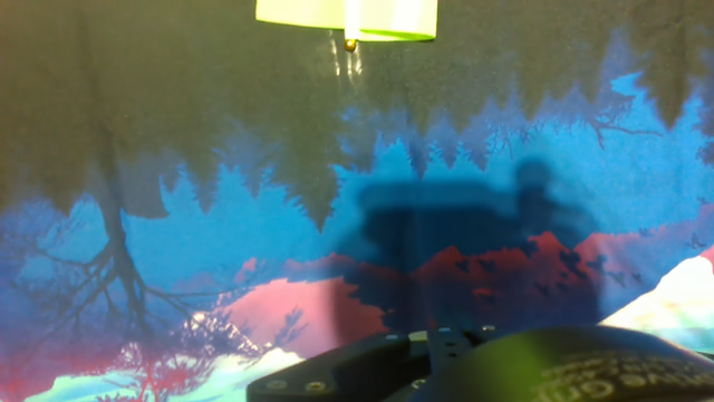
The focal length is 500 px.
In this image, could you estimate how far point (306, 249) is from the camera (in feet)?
1.305

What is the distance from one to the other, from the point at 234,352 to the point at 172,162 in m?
0.159

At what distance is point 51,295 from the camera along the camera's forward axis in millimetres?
399

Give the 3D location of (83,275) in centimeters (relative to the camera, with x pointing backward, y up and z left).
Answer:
(-39.7, -5.6, 22.0)

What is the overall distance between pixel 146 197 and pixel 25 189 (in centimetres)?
9.1

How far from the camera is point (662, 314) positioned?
1.374 feet

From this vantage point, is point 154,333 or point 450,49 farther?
point 154,333

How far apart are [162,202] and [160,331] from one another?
0.104 meters

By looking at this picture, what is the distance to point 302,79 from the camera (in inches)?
14.80

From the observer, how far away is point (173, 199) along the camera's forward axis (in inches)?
15.31

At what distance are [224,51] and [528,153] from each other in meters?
0.241

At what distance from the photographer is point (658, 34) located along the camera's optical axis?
378 millimetres

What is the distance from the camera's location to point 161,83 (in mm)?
374

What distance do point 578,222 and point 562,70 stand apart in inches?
4.67

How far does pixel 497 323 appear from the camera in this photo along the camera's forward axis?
41.4 centimetres

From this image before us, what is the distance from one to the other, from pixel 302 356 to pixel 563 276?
0.727 feet

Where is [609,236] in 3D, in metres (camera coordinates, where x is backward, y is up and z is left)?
(-0.404, -0.026, -0.196)

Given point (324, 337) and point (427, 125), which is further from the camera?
point (324, 337)

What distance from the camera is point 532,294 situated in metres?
0.411

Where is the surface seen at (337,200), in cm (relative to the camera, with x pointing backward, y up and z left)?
(-39.2, 0.2, 2.1)
